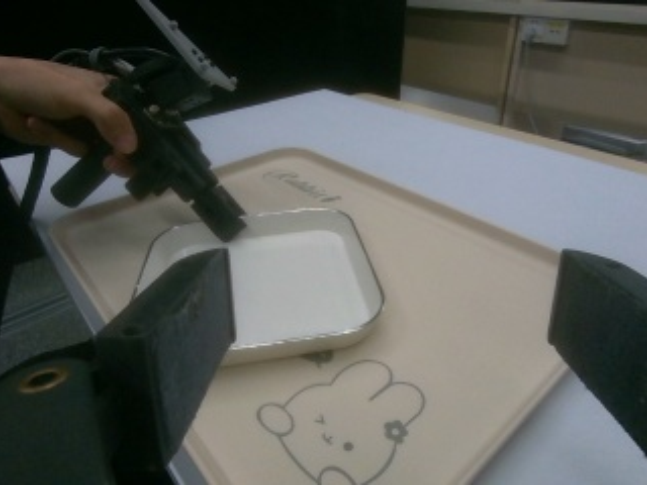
What is the distance between the camera and point (x=502, y=233)? Give it in millimetres.

336mm

Measure the straight-line distance from point (x=502, y=233) to point (x=508, y=393). Give it in millimetres.

150mm

Which lies at the greater depth: point (x=344, y=144) or point (x=540, y=455)?

Point (x=344, y=144)

How much distance separates the camera from point (x=233, y=170)? Give it in millimetres.

471mm

